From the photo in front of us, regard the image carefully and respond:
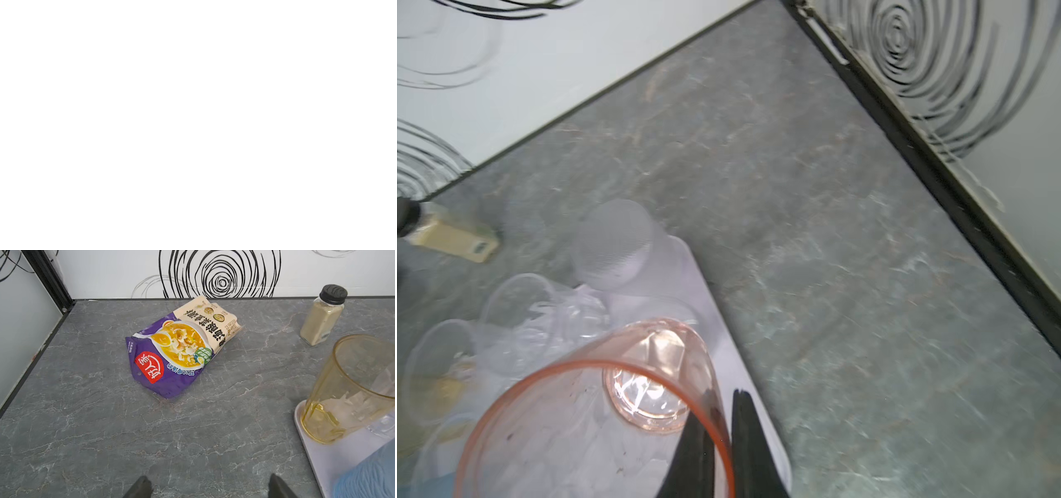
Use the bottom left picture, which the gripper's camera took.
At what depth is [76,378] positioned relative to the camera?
0.389 meters

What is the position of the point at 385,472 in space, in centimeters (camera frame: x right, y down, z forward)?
(16.0, 7.8, 15.9)

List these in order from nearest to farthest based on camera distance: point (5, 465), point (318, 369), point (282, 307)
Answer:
point (5, 465)
point (318, 369)
point (282, 307)

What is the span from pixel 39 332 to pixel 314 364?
2.063ft

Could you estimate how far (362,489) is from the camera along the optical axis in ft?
0.626

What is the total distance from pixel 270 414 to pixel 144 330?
29.9cm

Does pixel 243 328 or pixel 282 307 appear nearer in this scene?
pixel 243 328

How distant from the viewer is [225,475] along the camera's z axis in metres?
0.275

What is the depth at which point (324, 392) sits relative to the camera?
22.4 centimetres

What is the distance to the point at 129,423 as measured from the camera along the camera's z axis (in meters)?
0.329

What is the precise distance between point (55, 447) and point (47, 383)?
0.422 ft

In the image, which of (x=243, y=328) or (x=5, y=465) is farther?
(x=243, y=328)

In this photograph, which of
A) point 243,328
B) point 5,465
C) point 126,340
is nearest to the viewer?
point 5,465

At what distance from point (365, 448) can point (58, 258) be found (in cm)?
73.9

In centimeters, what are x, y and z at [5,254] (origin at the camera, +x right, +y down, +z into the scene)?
(-39.0, -22.9, 43.2)

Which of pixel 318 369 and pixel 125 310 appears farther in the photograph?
pixel 125 310

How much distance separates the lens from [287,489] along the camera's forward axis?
0.079 metres

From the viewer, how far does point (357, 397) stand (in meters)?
0.187

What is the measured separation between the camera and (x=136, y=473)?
28.5cm

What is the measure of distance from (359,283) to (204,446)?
0.582 m

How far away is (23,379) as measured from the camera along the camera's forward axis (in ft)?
1.317

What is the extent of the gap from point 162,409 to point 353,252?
0.567 metres

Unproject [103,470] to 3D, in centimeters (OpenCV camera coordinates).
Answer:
(-13.0, 12.6, 29.0)
